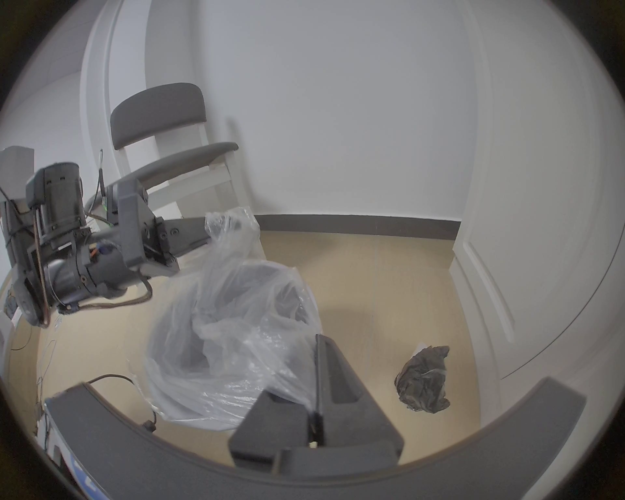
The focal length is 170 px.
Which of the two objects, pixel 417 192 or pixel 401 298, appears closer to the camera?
pixel 401 298

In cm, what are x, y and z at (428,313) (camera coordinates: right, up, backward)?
(31.5, -17.1, -37.9)

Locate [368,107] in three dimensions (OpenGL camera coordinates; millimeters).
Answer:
(197, 487, -450)

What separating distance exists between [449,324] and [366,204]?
51.7 centimetres

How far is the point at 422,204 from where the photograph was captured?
0.58m

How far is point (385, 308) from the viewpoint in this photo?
0.42 metres

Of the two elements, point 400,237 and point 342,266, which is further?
point 400,237

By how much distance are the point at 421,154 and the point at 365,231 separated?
386 mm

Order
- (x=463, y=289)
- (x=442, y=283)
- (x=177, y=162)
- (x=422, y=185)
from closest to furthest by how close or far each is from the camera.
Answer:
(x=177, y=162) → (x=463, y=289) → (x=442, y=283) → (x=422, y=185)

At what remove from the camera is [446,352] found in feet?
0.53

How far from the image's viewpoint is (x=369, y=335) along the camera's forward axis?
1.199 ft

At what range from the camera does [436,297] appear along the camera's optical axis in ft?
1.36

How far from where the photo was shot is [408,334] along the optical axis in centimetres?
34.7

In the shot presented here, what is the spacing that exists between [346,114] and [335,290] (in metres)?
0.60

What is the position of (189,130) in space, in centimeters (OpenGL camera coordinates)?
(-55.4, 54.4, -56.0)

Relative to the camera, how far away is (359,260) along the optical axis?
60.5 centimetres

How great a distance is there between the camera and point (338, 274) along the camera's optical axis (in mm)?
561

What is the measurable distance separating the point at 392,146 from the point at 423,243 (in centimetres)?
41.3

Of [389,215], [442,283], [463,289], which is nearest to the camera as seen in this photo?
[463,289]

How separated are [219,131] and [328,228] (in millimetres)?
719

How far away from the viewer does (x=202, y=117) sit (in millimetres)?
480

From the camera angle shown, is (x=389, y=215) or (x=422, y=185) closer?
(x=422, y=185)

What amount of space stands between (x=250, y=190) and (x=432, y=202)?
82.3cm
